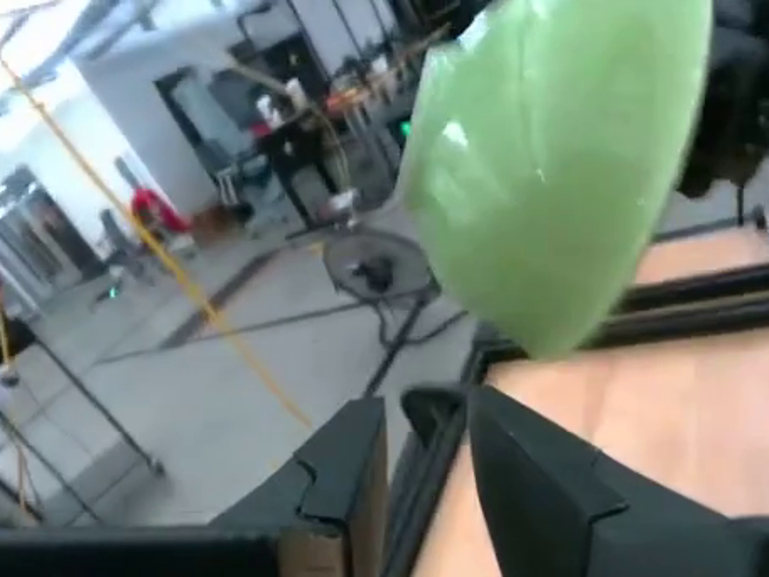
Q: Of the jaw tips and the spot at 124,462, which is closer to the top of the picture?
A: The jaw tips are closer to the top edge than the spot at 124,462.
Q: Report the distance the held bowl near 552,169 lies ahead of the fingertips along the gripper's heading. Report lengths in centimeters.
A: 3.8 centimeters from the fingertips.
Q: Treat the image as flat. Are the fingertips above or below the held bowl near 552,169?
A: The fingertips appear below the held bowl near 552,169 in the image.
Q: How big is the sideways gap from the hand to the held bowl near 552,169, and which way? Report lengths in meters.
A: 0.033 meters right or so.
